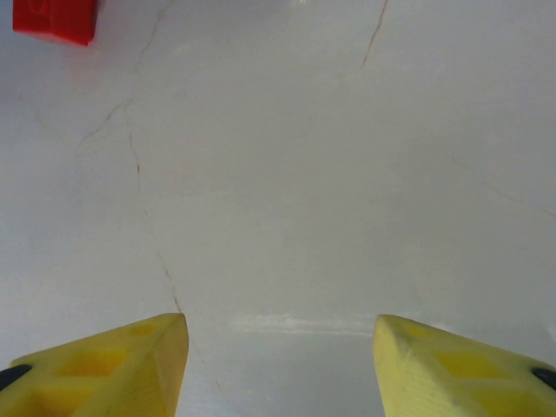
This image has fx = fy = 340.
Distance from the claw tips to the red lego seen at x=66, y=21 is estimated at 18 centimetres.
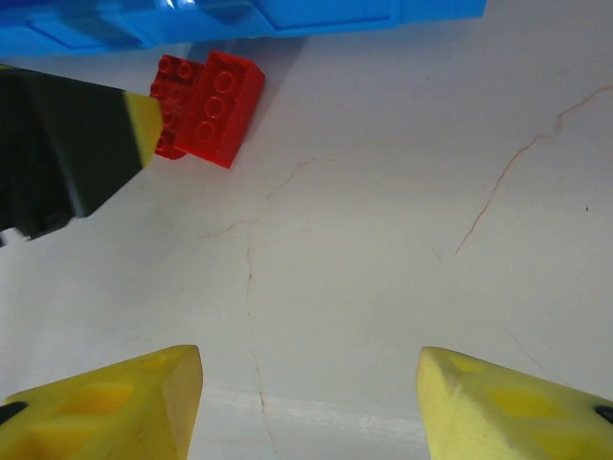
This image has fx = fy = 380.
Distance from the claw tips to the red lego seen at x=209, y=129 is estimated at 17 centimetres.
